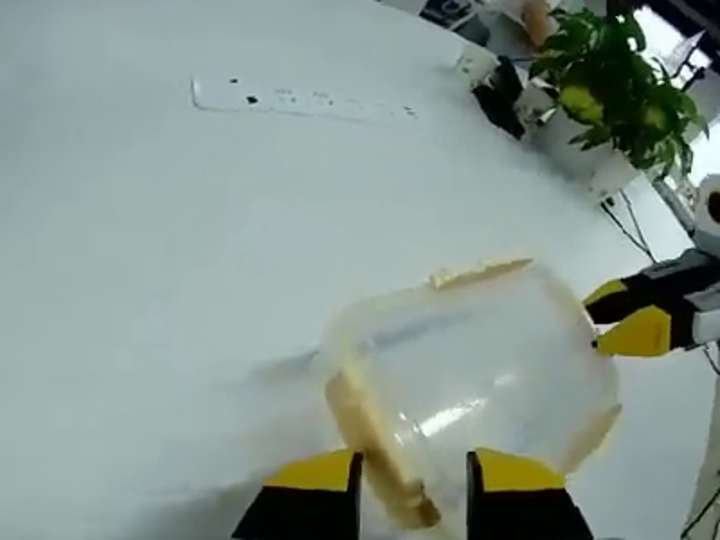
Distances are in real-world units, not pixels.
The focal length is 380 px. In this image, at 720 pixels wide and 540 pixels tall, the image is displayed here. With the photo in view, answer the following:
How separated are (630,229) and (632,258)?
152mm

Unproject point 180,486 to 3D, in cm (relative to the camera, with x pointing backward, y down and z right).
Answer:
(-13.6, 9.4, -8.3)

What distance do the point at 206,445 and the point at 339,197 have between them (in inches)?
7.97

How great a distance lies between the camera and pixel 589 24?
0.459 m

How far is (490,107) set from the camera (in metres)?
0.612

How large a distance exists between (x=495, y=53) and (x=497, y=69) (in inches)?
24.93

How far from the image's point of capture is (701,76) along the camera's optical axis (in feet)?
3.991

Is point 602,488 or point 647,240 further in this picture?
point 647,240

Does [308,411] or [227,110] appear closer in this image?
[308,411]

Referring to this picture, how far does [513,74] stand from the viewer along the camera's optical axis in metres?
0.655

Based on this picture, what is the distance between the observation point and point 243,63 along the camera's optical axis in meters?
0.352

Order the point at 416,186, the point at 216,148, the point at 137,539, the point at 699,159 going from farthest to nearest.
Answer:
the point at 699,159
the point at 416,186
the point at 216,148
the point at 137,539

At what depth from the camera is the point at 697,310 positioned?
0.519ft

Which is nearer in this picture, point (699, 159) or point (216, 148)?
point (216, 148)

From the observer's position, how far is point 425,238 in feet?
1.017

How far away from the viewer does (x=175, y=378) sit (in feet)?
0.542

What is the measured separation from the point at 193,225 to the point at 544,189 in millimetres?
488

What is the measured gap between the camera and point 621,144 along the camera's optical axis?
1.717 ft

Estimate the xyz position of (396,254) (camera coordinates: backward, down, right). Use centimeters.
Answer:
(-28.3, -1.1, 2.7)

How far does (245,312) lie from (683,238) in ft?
5.234

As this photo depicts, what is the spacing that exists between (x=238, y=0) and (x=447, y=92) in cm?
37.6

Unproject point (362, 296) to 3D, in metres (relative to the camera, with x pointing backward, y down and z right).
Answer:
(-0.246, 0.017, 0.002)

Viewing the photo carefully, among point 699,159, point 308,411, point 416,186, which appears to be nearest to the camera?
point 308,411
